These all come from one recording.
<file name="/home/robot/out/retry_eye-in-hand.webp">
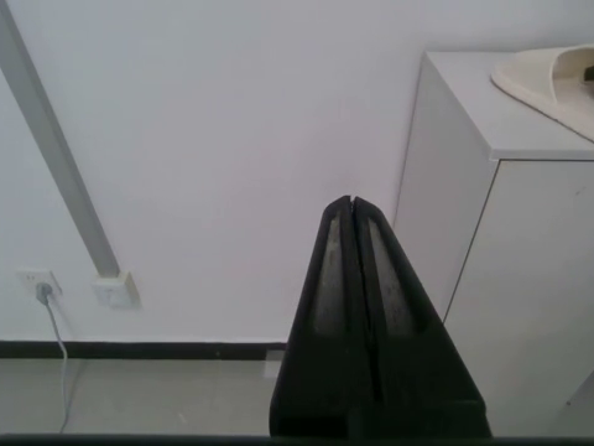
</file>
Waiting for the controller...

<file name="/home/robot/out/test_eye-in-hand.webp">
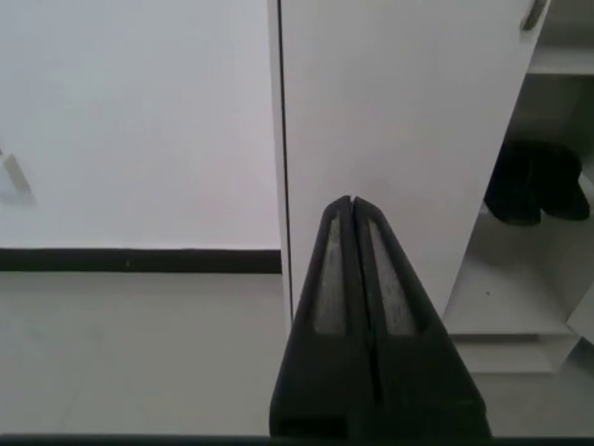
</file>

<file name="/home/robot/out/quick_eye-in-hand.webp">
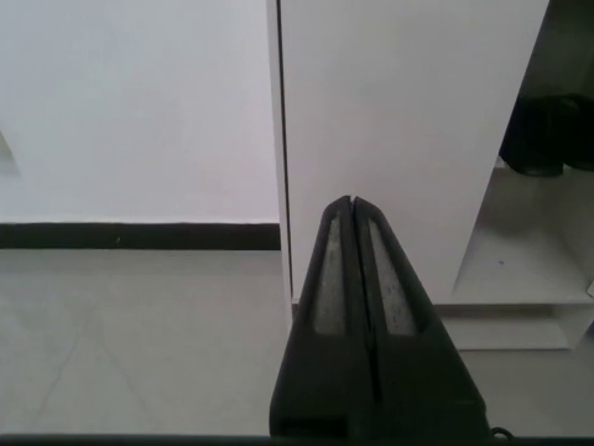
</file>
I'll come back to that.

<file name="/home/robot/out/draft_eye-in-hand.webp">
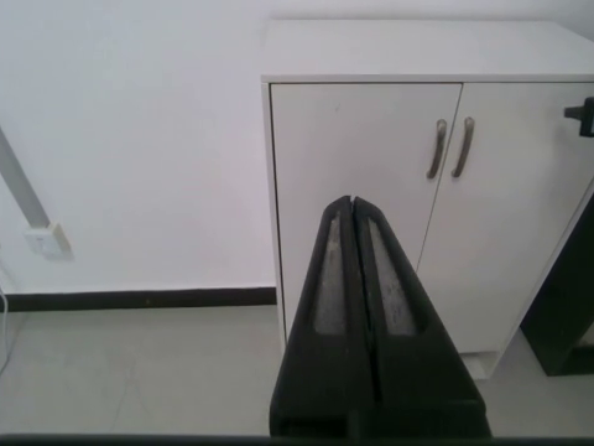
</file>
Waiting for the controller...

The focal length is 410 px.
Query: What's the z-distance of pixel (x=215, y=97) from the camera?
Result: Maybe 81.7 centimeters.
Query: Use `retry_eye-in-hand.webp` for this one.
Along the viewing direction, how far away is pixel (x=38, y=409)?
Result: The camera is 97.7 centimeters from pixel (x=38, y=409).
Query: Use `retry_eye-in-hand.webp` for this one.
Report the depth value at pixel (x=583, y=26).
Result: Roughly 53.3 centimeters from the viewpoint.
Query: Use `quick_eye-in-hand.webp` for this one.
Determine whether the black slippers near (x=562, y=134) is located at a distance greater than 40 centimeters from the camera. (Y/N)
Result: Y
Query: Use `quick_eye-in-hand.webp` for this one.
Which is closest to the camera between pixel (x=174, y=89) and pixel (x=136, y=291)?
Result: The nearer one is pixel (x=174, y=89).
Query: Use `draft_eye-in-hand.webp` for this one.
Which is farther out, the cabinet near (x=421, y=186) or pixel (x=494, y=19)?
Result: Pixel (x=494, y=19) is deeper.
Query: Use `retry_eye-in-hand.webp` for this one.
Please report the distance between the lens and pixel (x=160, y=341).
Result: Roughly 101.0 centimeters from the viewpoint.
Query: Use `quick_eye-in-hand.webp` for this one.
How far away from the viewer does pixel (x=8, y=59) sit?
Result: 69.7 centimeters.
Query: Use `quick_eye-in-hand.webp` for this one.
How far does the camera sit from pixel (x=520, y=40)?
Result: Looks like 38.5 centimeters.
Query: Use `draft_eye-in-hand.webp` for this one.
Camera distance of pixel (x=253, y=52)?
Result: The depth is 76.0 centimeters.
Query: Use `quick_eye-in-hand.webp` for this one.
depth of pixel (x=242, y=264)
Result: I'd estimate 89.1 centimeters.
